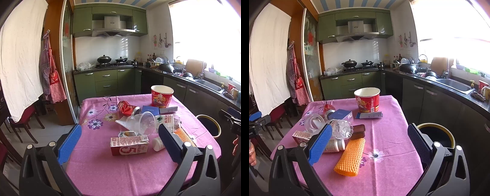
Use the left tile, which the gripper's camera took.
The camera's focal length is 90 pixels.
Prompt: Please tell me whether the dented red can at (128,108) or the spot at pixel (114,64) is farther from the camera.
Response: The spot at pixel (114,64).

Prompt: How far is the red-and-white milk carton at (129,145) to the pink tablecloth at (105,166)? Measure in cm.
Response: ~9.8 centimeters.

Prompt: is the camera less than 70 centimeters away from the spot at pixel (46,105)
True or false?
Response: False.

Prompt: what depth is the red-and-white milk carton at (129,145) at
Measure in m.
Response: ~0.234 meters.

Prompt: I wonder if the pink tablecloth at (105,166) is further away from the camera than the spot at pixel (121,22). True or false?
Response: False.

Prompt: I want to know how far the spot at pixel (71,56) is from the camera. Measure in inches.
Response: ~60.8 inches.

